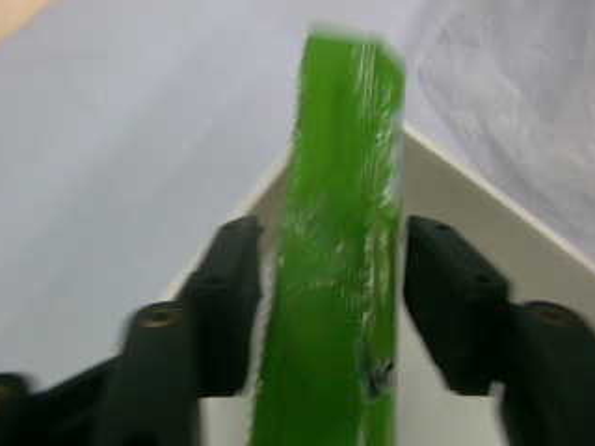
Tell me the distance from the camera to point [428, 166]. Reply in plain English.
Along the camera's viewing axis, point [428, 166] is 0.179 m out.
How far does point [26, 259] lie from the point of view of this shot? Reply in plain English.
The distance from the camera to point [26, 259] is 0.210 m.
Estimate the distance from the camera to point [501, 248]. Reply in plain English.
From where the picture was taken, point [501, 248] is about 0.191 m away.
Between point [501, 248] and point [26, 259], what's the distance? Reply in plain English.
The segment joining point [501, 248] and point [26, 259] has a length of 0.240 m.
